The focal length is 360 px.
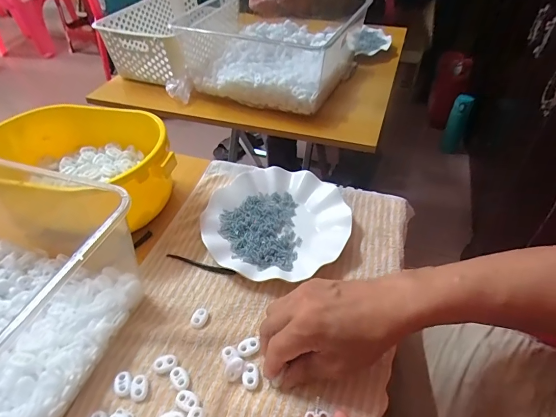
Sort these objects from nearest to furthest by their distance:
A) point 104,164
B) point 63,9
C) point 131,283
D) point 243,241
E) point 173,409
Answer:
1. point 173,409
2. point 131,283
3. point 243,241
4. point 104,164
5. point 63,9

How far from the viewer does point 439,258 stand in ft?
3.621

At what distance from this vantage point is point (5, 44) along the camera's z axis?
2.220 m

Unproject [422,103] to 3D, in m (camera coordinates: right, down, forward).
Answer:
(0.637, -0.463, 1.571)

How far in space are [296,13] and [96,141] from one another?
32.63 inches

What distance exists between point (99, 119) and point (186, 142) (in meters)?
0.915

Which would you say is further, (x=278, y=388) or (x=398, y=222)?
(x=398, y=222)

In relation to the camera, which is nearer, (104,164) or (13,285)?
(13,285)

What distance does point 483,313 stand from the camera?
0.316 meters

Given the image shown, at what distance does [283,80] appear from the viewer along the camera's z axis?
61.7 cm

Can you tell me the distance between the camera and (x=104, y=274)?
383 mm

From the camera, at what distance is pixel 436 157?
1.443 m

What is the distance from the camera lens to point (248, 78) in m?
0.635

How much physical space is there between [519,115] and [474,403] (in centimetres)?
125.8

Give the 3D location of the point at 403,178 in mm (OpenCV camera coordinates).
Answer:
(523, -124, 1486)

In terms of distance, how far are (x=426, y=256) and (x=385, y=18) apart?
3.526 ft

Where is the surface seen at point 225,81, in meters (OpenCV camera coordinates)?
(-0.098, -0.236, 0.659)

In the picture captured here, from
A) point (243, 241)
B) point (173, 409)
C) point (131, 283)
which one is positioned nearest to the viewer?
point (173, 409)

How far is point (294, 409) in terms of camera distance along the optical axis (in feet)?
1.016

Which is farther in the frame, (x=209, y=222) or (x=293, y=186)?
(x=293, y=186)

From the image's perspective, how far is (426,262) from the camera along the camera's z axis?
1.091m

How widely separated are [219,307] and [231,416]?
10.8 centimetres

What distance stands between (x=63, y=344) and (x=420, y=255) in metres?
0.999
